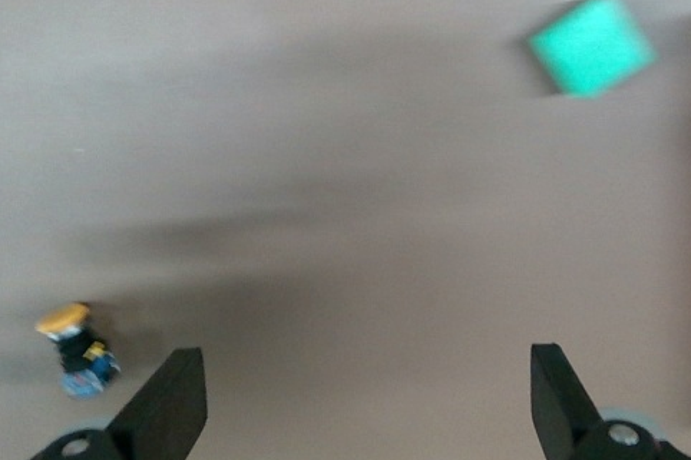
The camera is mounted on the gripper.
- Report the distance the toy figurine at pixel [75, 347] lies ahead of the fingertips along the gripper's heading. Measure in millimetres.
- Around 284 mm.
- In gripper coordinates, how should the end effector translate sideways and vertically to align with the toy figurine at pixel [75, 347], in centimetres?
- 26.2 cm left, 13.8 cm down.
